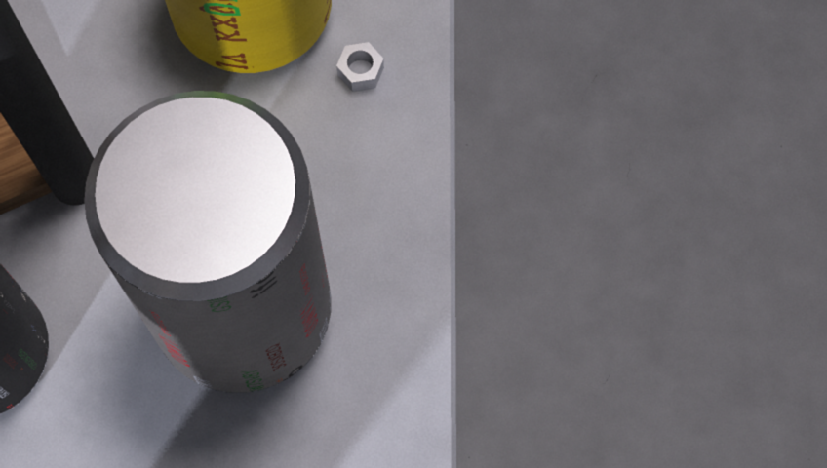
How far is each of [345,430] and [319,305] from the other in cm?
5.4

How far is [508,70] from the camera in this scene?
158.8cm

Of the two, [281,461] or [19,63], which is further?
[281,461]

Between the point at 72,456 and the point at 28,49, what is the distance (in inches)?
6.03

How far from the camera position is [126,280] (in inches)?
16.08

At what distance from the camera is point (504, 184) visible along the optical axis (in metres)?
1.54

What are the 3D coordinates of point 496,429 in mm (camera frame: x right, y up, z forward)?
(85, -199, 1451)

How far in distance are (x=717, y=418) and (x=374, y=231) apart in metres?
0.99

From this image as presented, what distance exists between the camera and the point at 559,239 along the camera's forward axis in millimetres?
1521

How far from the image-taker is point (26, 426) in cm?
51.4

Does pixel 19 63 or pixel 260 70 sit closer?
pixel 19 63

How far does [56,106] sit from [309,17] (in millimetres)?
109

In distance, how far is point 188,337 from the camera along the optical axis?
1.465 ft

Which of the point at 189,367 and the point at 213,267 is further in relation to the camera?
the point at 189,367

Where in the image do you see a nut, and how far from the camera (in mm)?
[360, 55], 559 mm

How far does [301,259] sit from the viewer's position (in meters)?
0.43

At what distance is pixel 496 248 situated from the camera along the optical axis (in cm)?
151.7

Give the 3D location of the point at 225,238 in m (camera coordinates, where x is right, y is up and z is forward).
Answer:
(-0.054, -0.001, 0.408)
